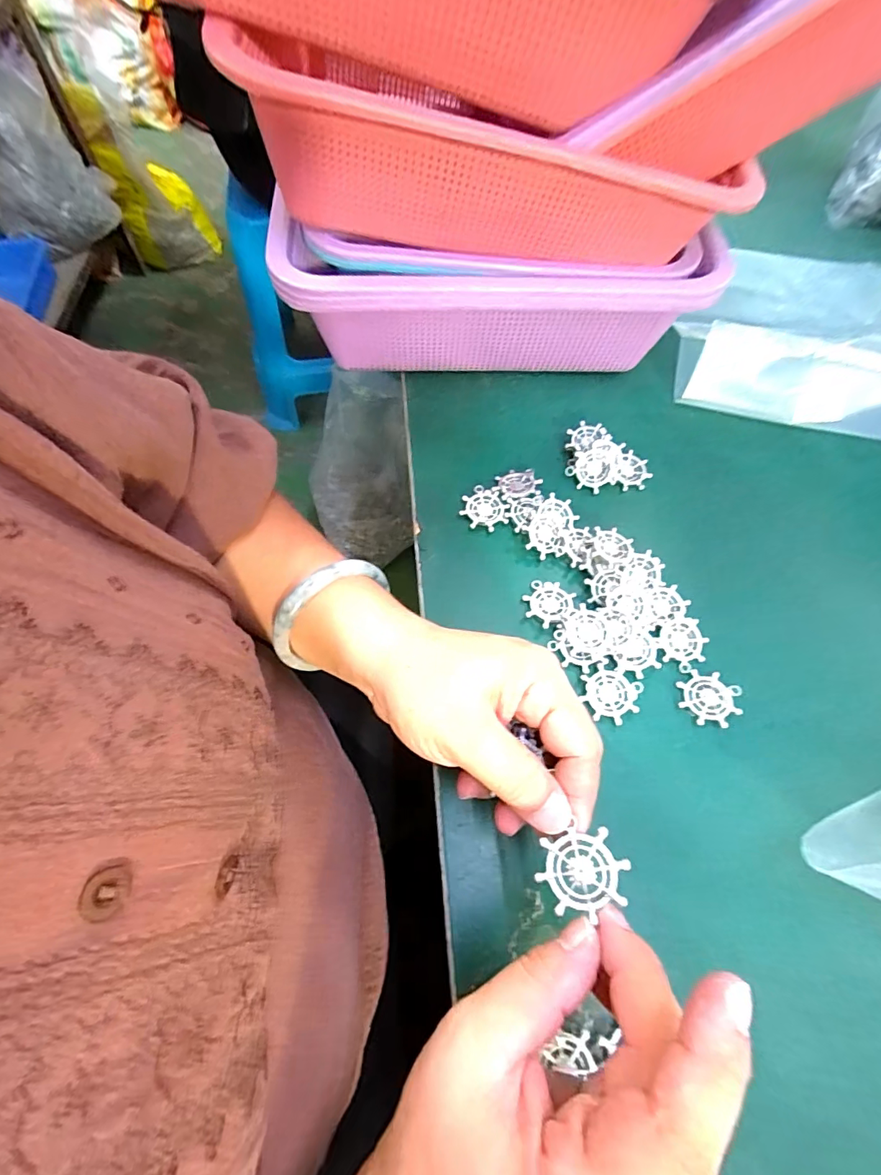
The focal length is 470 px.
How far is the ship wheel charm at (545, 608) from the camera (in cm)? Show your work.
Edges: (531, 584), (574, 612)
Physical span ≈ 3.2 cm
Apparent span = √((574 - 531)² + (612 - 584)²) = 51 px
Depth = focal length · physical span / apparent span = 470 · 3.2 / 51 = 29.5 cm
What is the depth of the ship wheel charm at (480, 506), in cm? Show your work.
Edges: (459, 511), (505, 511)
Physical span ≈ 3.2 cm
Apparent span = 505 - 459 = 46 px
Depth = focal length · physical span / apparent span = 470 · 3.2 / 46 = 32.7 cm
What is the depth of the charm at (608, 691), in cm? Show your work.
Edges: (583, 685), (644, 685)
Physical span ≈ 3.5 cm
Apparent span = 644 - 583 = 61 px
Depth = focal length · physical span / apparent span = 470 · 3.5 / 61 = 27.0 cm
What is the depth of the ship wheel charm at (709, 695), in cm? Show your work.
Edges: (678, 689), (741, 689)
Physical span ≈ 3.7 cm
Apparent span = 741 - 678 = 63 px
Depth = focal length · physical span / apparent span = 470 · 3.7 / 63 = 27.6 cm
